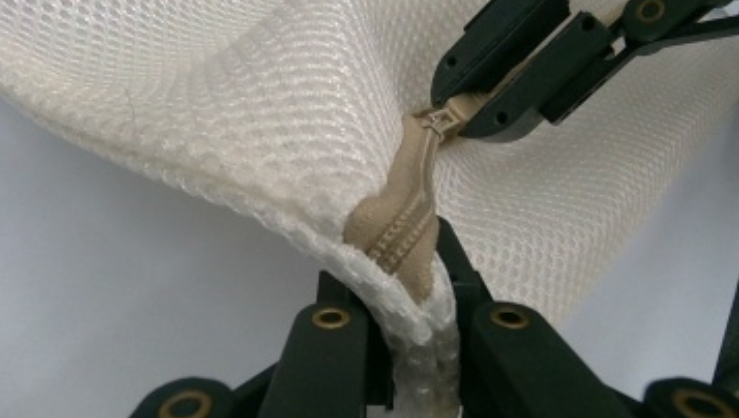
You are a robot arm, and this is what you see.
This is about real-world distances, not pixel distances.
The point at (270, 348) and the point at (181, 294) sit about 3 centimeters from each other.
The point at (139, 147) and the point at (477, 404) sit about 7 centimeters from each other.
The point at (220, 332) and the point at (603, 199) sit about 14 centimeters from each other.
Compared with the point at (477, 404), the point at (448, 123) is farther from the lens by 5 centimeters.
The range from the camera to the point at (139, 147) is 8 centimeters.
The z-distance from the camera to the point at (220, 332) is 11 centimeters.
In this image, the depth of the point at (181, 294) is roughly 12 centimeters.
